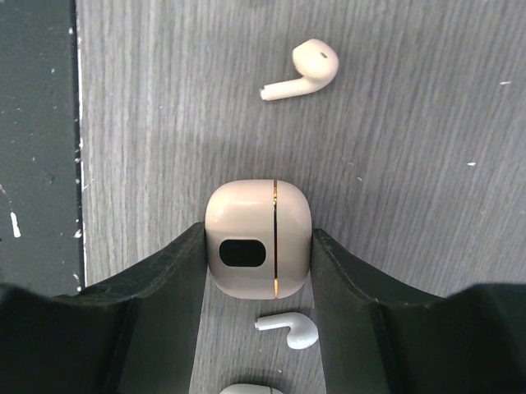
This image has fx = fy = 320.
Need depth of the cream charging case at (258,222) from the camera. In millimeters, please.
125

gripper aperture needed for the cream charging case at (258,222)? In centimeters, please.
4.2

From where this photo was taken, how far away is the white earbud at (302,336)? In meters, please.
0.160

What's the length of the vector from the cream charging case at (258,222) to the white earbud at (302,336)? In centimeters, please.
7.3

